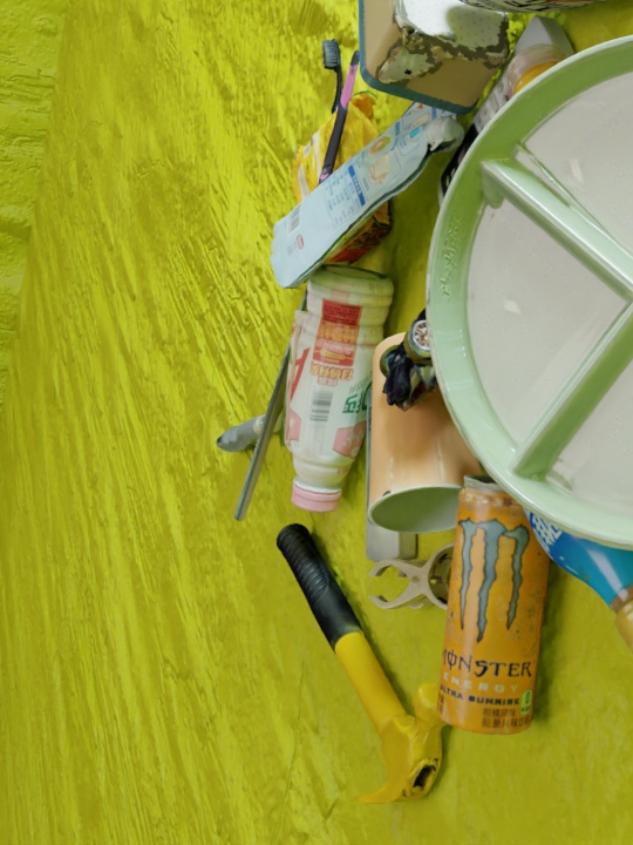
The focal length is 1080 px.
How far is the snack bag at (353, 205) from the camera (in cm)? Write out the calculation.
Opposite edges: (274, 277), (455, 114)
True size across the view ≈ 17.8 cm
Size in the image = sqrt((455 - 274)^2 + (277 - 114)^2) = 244 px
Distance = focal length * true size / size in the image = 1080 * 17.8 / 244 = 78.8 cm
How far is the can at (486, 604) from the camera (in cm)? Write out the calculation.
Opposite edges: (508, 495), (482, 734)
True size across the view ≈ 14.3 cm
Size in the image = sqrt((508 - 482)^2 + (734 - 495)^2) = 240 px
Distance = focal length * true size / size in the image = 1080 * 14.3 / 240 = 64.3 cm
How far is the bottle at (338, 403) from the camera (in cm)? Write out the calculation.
Opposite edges: (351, 267), (302, 509)
True size across the view ≈ 19.9 cm
Size in the image = sqrt((351 - 302)^2 + (509 - 267)^2) = 247 px
Distance = focal length * true size / size in the image = 1080 * 19.9 / 247 = 87.0 cm
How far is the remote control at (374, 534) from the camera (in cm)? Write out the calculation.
Opposite edges: (372, 410), (372, 561)
True size across the view ≈ 11.4 cm
Size in the image = 561 - 410 = 151 px
Distance = focal length * true size / size in the image = 1080 * 11.4 / 151 = 81.5 cm
